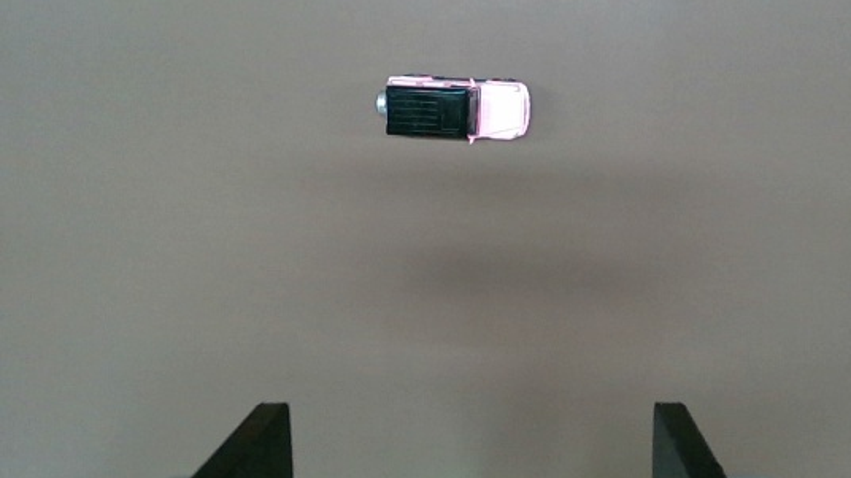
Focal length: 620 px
In which direction and by how much should the end effector translate sideways to align with the black roof located at x=418, y=111 (millimetres)? Count right as positive.

-70

How far in front of the tool tip does the black roof located at x=418, y=111 sit along the tool axis, ignoring sideways offset (millimetres)?

367

For the tool to point directly at the black roof located at x=418, y=111, does it move up or down in the camera picture?

up

